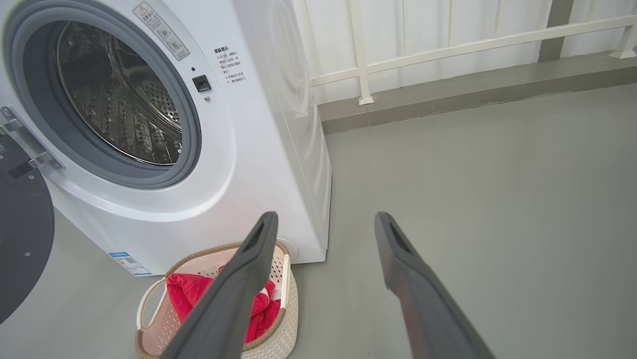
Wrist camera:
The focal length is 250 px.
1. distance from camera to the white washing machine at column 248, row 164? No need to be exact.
approx. 44 cm
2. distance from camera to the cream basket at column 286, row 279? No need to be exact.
approx. 43 cm
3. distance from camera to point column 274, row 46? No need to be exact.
approx. 43 cm
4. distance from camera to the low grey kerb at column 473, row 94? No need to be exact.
approx. 109 cm
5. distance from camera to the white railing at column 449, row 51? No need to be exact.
approx. 109 cm
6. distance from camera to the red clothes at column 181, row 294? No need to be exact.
approx. 47 cm
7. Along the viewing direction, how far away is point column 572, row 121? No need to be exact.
approx. 83 cm
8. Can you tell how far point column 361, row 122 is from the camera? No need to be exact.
approx. 117 cm
